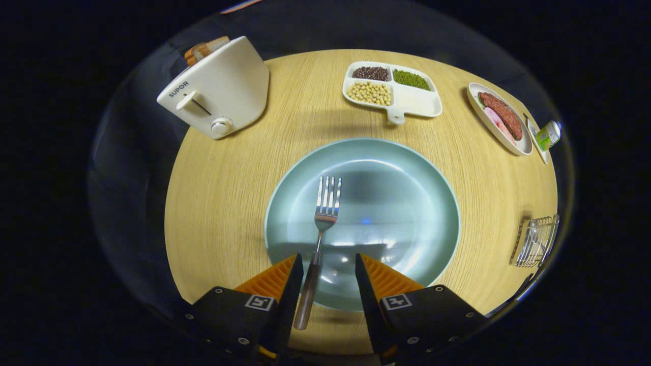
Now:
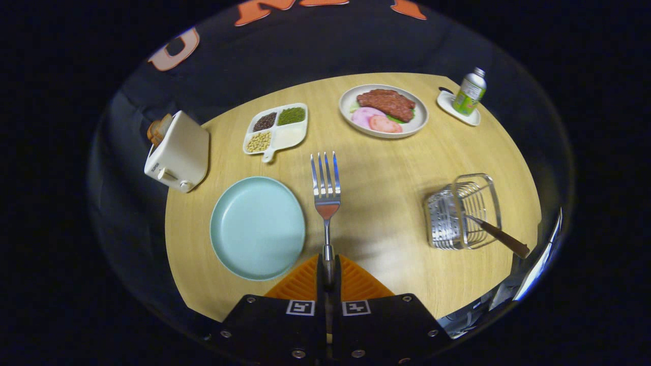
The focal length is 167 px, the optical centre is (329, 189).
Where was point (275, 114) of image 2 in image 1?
[386, 70]
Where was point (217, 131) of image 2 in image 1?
[283, 71]
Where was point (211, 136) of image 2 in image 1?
[272, 75]
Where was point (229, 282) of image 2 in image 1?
hidden
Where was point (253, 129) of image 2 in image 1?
[353, 75]
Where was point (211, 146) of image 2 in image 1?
[271, 85]
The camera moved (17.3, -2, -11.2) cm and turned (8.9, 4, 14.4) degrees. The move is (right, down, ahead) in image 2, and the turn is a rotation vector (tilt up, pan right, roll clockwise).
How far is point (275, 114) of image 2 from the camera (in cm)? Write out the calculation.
Match in image 1: (386, 70)
Lens distortion: too large to triangulate
Estimated depth ≈ 38.6 cm
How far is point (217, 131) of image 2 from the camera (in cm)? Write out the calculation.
Match in image 1: (283, 71)
Lens distortion: too large to triangulate
Estimated depth ≈ 44.5 cm
